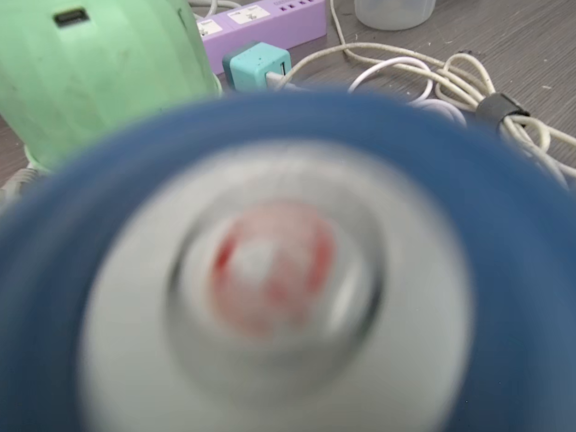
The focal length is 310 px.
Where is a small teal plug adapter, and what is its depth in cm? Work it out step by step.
Pixel: (258, 59)
Edge pixels: (227, 80), (288, 51)
Span in the image = sqrt((288 - 227)^2 + (80 - 51)^2) = 68 px
True span: about 5.3 cm
Distance from the camera = focal length * true span / span in the image = 310 * 5.3 / 68 = 24.2 cm
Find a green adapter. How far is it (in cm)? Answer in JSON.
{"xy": [80, 39], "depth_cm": 10.0}
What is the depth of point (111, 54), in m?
0.105
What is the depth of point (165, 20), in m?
0.116
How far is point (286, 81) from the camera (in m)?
0.255
